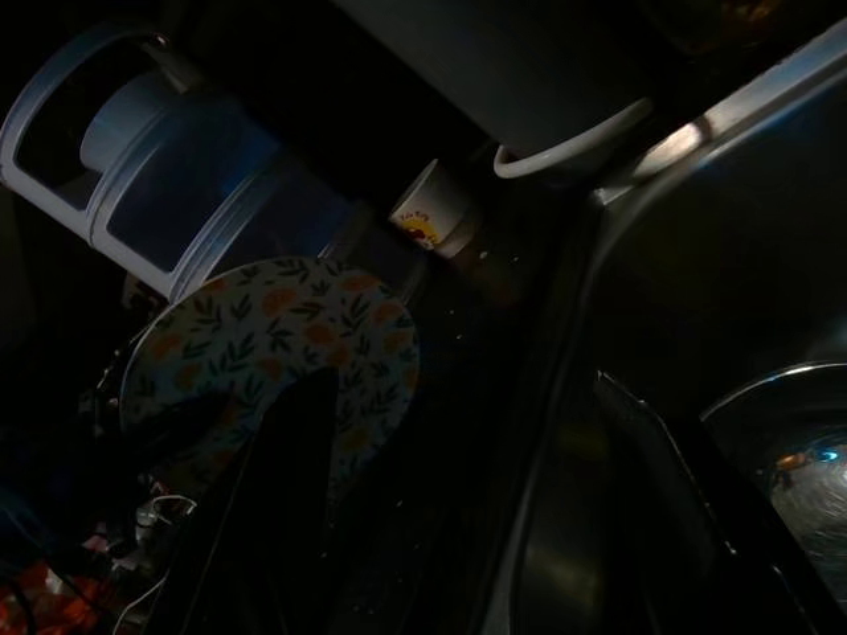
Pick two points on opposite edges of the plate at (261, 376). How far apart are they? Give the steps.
Actual size ≈ 19.6 cm
Opposite edges: (125, 374), (416, 380)
Apparent size = √((416 − 125)² + (380 − 374)²) = 291 px
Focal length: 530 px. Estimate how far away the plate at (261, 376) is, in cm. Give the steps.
Distance from the camera = focal length × actual size / apparent size = 530 × 19.6 / 291 = 35.7 cm
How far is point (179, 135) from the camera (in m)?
0.540
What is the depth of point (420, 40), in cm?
37.9
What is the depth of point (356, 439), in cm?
39.1
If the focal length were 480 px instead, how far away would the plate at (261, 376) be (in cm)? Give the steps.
Distance from the camera = focal length × actual size / apparent size = 480 × 19.6 / 291 = 32.3 cm
